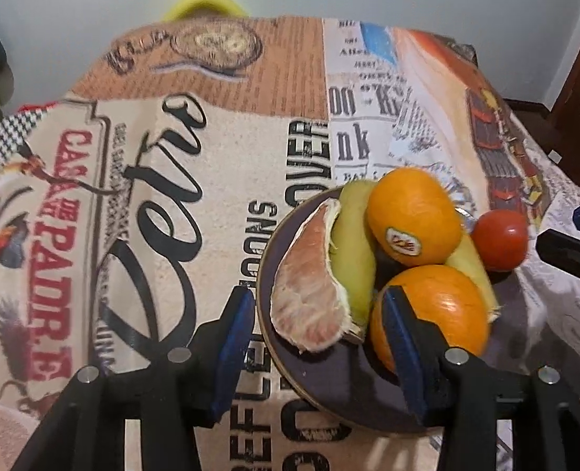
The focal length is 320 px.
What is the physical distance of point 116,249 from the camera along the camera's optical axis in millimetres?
209

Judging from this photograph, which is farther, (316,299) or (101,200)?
(101,200)

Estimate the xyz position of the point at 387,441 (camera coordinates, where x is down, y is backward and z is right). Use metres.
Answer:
(0.122, -0.155, 0.053)

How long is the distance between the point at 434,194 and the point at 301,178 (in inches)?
5.33

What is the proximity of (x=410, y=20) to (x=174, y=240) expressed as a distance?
137.8 cm

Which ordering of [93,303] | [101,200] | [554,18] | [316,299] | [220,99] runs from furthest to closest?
[554,18]
[220,99]
[101,200]
[93,303]
[316,299]

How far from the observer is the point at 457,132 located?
32.3 centimetres

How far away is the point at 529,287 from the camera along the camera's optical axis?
0.217 meters

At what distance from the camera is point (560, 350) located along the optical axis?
0.600ft

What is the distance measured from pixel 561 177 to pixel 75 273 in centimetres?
53.5

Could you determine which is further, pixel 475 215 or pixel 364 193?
pixel 475 215

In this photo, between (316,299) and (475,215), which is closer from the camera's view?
(316,299)

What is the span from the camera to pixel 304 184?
27.6 centimetres

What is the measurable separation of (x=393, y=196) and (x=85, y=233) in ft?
0.753

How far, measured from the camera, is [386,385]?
0.570ft

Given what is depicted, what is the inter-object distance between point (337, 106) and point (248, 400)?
0.314m

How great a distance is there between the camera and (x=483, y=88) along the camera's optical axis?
40.4cm

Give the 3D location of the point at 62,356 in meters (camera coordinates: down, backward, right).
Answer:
(0.083, -0.165, -0.154)

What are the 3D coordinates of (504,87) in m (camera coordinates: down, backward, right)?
(-0.851, -1.435, 1.240)

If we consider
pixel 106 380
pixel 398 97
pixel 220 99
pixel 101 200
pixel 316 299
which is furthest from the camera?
pixel 398 97

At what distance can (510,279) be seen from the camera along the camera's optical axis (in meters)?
0.208

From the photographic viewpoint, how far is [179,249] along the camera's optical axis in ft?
0.740

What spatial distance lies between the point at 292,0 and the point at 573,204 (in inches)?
44.68
